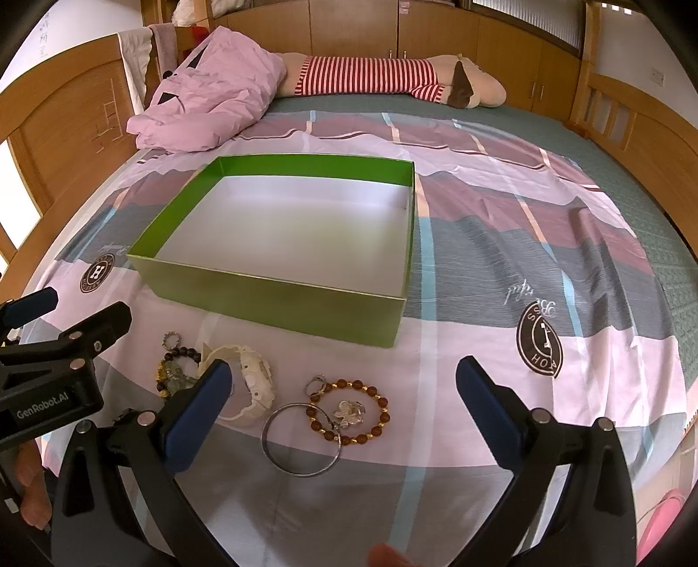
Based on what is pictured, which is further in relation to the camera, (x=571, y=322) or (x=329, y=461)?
(x=571, y=322)

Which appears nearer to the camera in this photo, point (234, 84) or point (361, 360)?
point (361, 360)

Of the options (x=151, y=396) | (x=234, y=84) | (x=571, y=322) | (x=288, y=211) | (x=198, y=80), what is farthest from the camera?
(x=234, y=84)

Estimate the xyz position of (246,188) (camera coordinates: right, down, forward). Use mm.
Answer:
(-150, -139, 358)

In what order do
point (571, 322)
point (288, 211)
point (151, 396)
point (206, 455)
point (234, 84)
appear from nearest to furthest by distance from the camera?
point (206, 455)
point (151, 396)
point (571, 322)
point (288, 211)
point (234, 84)

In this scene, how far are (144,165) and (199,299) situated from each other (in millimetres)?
633

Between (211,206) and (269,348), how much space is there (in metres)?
0.24

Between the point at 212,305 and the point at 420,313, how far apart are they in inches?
7.93

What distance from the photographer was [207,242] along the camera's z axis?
1.046 ft

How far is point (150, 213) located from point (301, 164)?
0.989ft

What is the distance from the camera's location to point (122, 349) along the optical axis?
0.22 metres

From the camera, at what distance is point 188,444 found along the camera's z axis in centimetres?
6.1

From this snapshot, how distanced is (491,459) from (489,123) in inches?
36.26

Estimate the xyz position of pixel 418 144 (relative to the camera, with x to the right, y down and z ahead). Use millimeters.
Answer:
(148, -294, 504)

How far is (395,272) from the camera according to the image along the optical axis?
28.2cm

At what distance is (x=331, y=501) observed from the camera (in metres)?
0.15

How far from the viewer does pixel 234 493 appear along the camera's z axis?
0.479 ft

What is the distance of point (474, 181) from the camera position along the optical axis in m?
0.41

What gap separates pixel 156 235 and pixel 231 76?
0.64 meters

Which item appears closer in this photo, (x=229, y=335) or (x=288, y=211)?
(x=229, y=335)

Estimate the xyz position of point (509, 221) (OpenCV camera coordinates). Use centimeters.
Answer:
(22.5, -8.6, 32.4)

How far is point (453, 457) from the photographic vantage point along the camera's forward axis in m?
0.17

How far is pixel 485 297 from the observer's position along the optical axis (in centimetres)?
25.9
